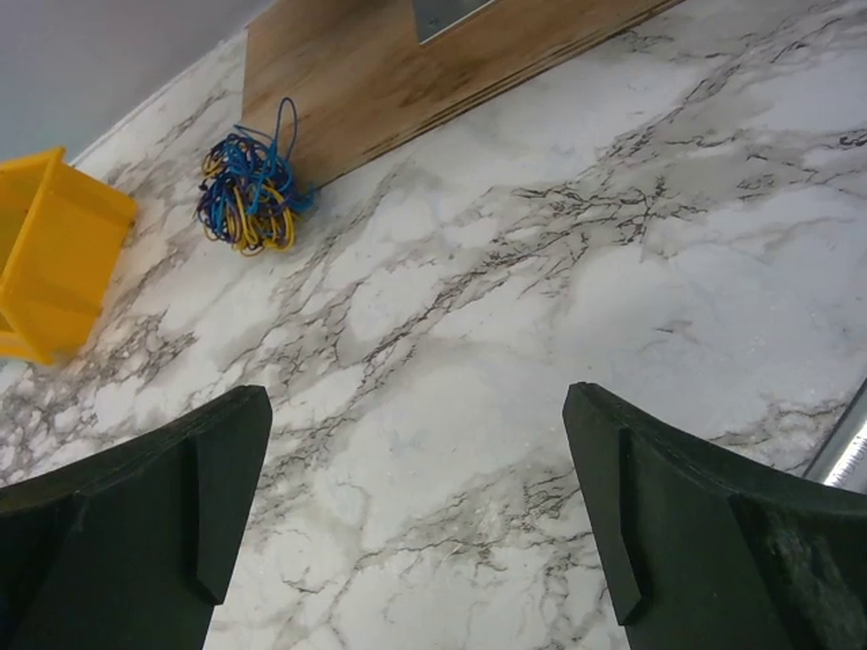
Moving forward 540 millimeters along where it's aimed, does the hand stay short of the wooden board at [369, 88]? Answer in JSON. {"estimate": false}
Given the gripper's current pointing direction, how far ahead of the fingertips is the yellow plastic bin at [64, 222], in mm? Answer in JSON. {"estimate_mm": 280}
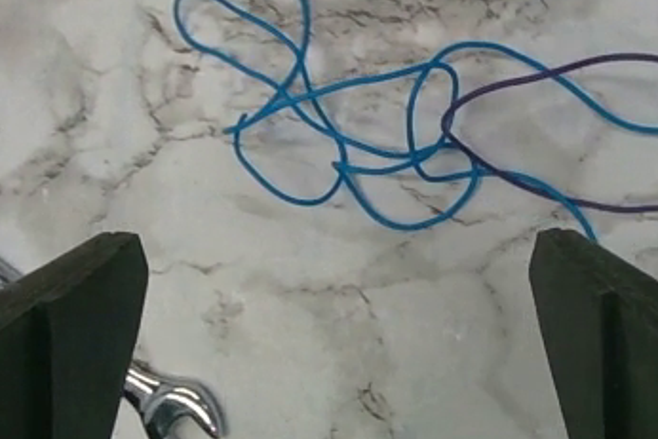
Moving forward 10 millimeters along where it's aimed, does the hand stay short of the small silver wrench at [164, 401]? Answer in JSON. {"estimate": true}
